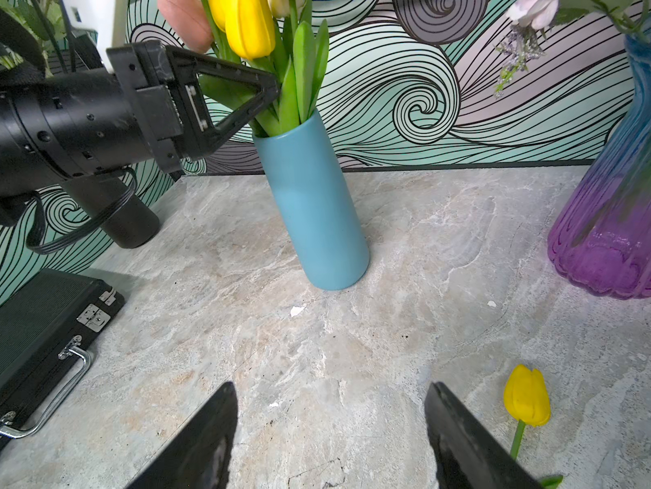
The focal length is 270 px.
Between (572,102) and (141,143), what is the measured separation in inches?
22.18

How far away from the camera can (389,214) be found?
18.66 inches

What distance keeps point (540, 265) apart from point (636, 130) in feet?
0.568

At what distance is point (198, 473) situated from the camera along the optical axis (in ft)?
0.233

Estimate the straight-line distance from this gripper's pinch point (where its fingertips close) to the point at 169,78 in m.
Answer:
0.182

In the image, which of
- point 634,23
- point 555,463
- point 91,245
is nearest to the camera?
point 634,23

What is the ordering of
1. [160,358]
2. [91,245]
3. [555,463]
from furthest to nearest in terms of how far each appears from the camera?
[91,245]
[160,358]
[555,463]

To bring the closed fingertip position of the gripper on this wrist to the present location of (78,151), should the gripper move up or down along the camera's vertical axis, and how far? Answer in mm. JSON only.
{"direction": "up", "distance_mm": 104}

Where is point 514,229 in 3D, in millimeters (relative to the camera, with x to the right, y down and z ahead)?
(268, -21, 386)

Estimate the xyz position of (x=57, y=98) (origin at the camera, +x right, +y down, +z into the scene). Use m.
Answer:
(-0.158, -0.080, 0.162)

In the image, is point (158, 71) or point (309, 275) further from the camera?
point (309, 275)

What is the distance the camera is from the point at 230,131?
0.695 ft

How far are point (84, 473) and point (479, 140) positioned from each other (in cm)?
72.9

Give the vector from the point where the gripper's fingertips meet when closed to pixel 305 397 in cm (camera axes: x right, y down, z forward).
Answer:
(-2.4, 11.4, 22.1)

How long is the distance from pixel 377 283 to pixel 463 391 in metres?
0.156

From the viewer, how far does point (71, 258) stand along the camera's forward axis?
0.642 metres

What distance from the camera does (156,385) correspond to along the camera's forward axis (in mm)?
381

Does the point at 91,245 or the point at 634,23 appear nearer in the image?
the point at 634,23

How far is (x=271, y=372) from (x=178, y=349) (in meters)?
0.163

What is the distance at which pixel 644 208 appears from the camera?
22.6cm

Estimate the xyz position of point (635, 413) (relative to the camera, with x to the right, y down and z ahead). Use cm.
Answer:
(26.7, 13.5, 23.4)

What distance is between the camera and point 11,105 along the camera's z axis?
15.4 cm

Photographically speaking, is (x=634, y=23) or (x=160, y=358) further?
(x=160, y=358)

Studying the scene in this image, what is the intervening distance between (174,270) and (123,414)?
23.6 centimetres

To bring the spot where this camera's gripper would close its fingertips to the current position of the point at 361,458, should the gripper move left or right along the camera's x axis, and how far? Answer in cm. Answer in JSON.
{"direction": "right", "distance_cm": 3.4}

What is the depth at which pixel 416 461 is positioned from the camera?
253mm

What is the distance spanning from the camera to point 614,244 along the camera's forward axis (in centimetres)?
25.8
